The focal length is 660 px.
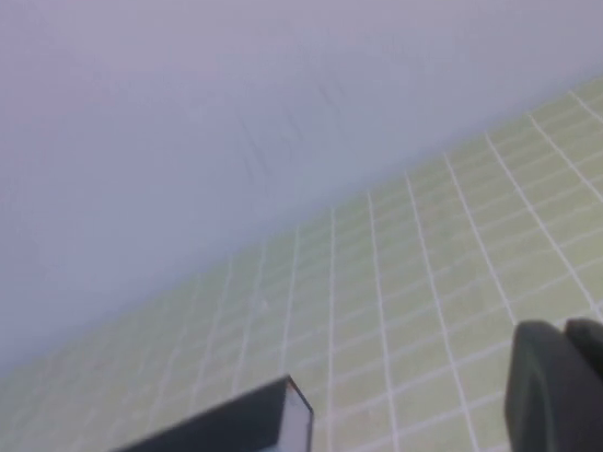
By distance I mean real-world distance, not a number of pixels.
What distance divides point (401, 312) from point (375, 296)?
0.144 ft

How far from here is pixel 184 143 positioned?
772mm

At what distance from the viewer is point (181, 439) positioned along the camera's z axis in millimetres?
469

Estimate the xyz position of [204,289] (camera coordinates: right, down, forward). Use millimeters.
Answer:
(-113, 74, 763)

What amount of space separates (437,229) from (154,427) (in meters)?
0.308

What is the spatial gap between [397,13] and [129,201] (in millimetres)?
382

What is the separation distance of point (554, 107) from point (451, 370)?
0.406m

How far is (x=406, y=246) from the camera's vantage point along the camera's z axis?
0.614m

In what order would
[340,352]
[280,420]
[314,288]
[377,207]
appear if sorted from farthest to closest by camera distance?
[377,207] > [314,288] > [340,352] > [280,420]

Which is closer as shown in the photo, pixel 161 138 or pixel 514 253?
pixel 514 253

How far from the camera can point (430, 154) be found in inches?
29.73

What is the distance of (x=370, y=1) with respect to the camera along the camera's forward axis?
68.9 centimetres

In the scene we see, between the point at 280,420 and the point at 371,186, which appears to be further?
the point at 371,186

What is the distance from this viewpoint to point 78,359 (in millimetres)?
771

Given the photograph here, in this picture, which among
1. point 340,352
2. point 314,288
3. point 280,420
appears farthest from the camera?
point 314,288

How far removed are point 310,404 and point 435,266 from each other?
16.4 centimetres

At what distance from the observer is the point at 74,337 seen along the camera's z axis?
0.842 m

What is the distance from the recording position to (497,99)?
0.721 m

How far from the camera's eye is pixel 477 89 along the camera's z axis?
71.8 centimetres

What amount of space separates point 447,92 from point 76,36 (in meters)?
0.407

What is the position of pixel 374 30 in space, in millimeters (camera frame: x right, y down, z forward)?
(77, -206, 701)

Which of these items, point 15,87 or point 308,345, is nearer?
point 308,345

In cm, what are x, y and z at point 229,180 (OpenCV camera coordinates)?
(-8.6, -5.5, 78.6)
